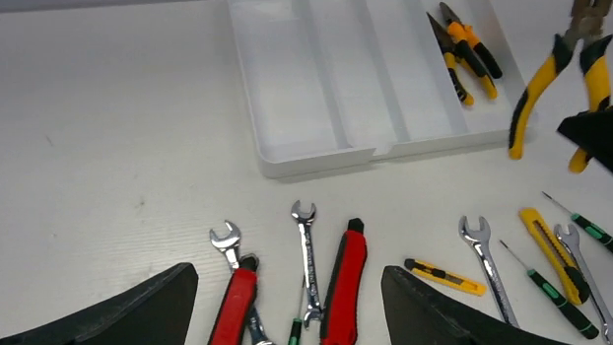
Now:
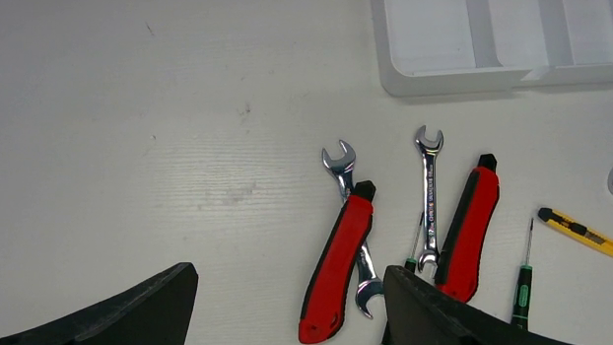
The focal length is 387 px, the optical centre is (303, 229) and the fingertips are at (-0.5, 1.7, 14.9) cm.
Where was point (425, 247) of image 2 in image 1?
[309, 306]
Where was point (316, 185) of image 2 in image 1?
[207, 263]
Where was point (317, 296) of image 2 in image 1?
out of view
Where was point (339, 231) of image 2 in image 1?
[228, 301]
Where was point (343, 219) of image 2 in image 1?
[231, 290]
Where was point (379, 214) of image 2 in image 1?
[266, 282]
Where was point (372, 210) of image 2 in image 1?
[256, 279]
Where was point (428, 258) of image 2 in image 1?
[312, 316]
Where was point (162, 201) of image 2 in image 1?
[64, 293]
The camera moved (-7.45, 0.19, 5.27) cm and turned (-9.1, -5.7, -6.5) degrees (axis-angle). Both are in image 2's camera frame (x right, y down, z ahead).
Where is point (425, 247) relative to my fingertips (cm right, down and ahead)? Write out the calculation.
Same point in image 1: (309, 306)
Lens distortion: small
With the camera's turn undone = (309, 306) rotated by (9.1, 5.7, 6.5) degrees = (342, 246)
Shift in x = 342 - 425 = -83 px
Pixels from centre = 342 - 303 = 39 px
Depth = (focal length · move right - pixels from centre · move ahead) / shift = (387 · (-7.45) - 39 · 5.27) / (-83) = (-2883.15 - 205.53) / (-83) = -3088.68 / (-83) = 37.2 cm
Right of the camera = (x - centre x) · depth / focal length = (425 - 303) · 37.2 / 387 = 11.7 cm
Down from the camera = (y - centre y) · depth / focal length = (247 - 229) · 37.2 / 387 = 1.7 cm
From the fingertips = (right, down, depth) - fingertips = (11.7, 1.7, 37.2) - (-0.5, 1.7, 14.9) = (12.2, 0.0, 22.3) cm
Between the fingers? no
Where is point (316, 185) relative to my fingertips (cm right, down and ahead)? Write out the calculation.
Same point in image 1: (207, 263)
Lens distortion: small
With the camera's turn undone = (207, 263) rotated by (9.1, 5.7, 6.5) degrees = (247, 193)
Shift in x = 247 - 316 = -69 px
Pixels from centre = 247 - 303 = -56 px
Depth = (focal length · move right - pixels from centre · move ahead) / shift = (387 · (-7.45) - (-56) · 5.27) / (-69) = (-2883.15 - (-295.12)) / (-69) = -2588.03 / (-69) = 37.5 cm
Right of the camera = (x - centre x) · depth / focal length = (316 - 303) · 37.5 / 387 = 1.3 cm
Down from the camera = (y - centre y) · depth / focal length = (185 - 229) · 37.5 / 387 = -4.3 cm
From the fingertips = (right, down, depth) - fingertips = (1.3, -4.3, 37.5) - (-0.5, 1.7, 14.9) = (1.8, -6.0, 22.6) cm
Between the fingers? no
